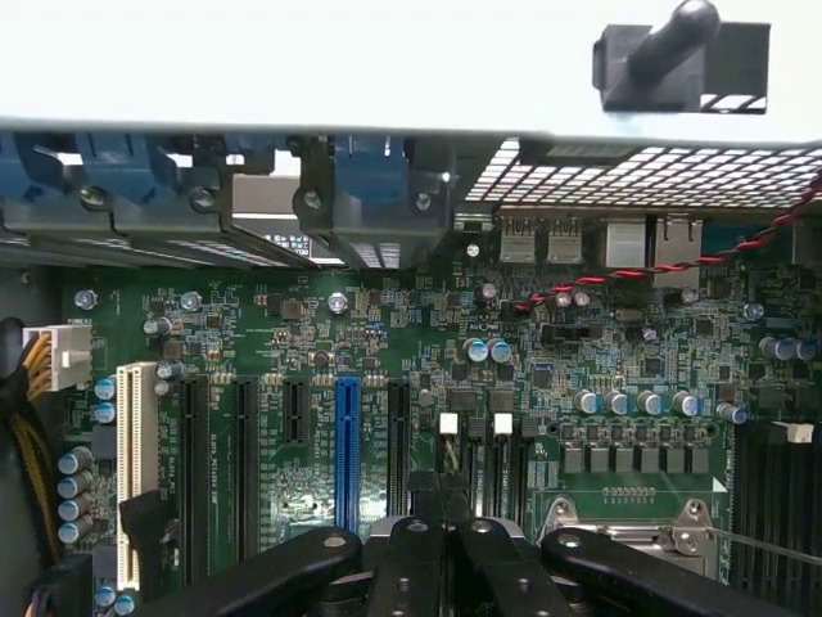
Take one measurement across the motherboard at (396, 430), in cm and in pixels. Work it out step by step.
Physical span ≈ 27.5 cm
Edge pixels: (65, 437), (742, 423)
Span in pixels = √((742 − 65)² + (437 − 423)²) = 677 px
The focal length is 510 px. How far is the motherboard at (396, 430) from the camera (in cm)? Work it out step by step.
Depth = focal length × physical span / span in pixels = 510 × 27.5 / 677 = 20.7 cm
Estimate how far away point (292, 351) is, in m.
0.205
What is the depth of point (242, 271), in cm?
20.4
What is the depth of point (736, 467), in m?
0.210
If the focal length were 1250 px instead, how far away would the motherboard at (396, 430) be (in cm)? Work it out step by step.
Depth = focal length × physical span / span in pixels = 1250 × 27.5 / 677 = 50.8 cm
